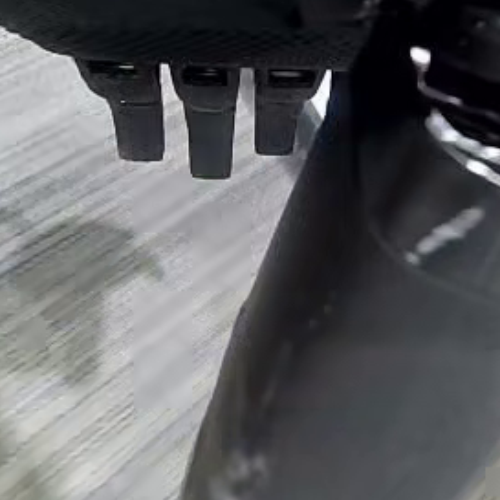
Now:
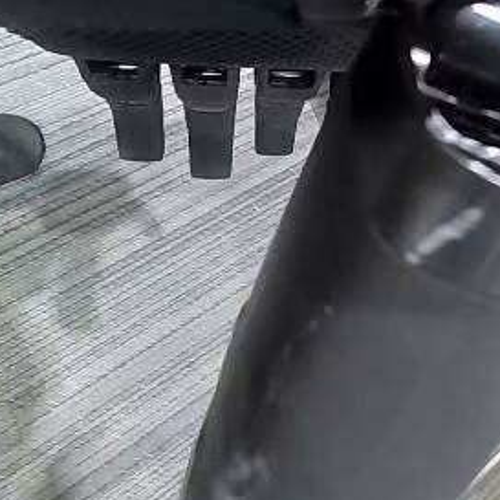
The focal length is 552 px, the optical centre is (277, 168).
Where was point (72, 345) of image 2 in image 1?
[27, 388]
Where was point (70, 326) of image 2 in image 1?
[23, 369]
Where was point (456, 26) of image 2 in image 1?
on the gripper
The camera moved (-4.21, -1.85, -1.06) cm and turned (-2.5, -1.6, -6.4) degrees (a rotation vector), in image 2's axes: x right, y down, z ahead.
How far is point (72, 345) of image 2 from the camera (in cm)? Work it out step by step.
Same point in image 1: (27, 388)
Lens distortion: small
Without the rotation = (27, 388) rotated by (2.5, 1.6, 6.4) degrees = (28, 331)
Shift in x = 28 - 72 = -44 px
Pixels from centre = 28 - 277 = -249 px
Depth = (focal length * move right - pixels from centre * move ahead) / shift = (552 * (-4.21) - (-249) * (-1.06)) / (-44) = (-2323.92 - 263.94) / (-44) = -2587.86 / (-44) = 58.8 cm
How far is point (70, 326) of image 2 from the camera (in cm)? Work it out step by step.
Same point in image 1: (23, 369)
Lens distortion: small
Without the rotation = (23, 369) rotated by (2.5, 1.6, 6.4) degrees = (26, 312)
Shift in x = 26 - 70 = -44 px
Pixels from centre = 26 - 277 = -251 px
Depth = (focal length * move right - pixels from centre * move ahead) / shift = (552 * (-4.21) - (-251) * (-1.06)) / (-44) = (-2323.92 - 266.06) / (-44) = -2589.98 / (-44) = 58.9 cm
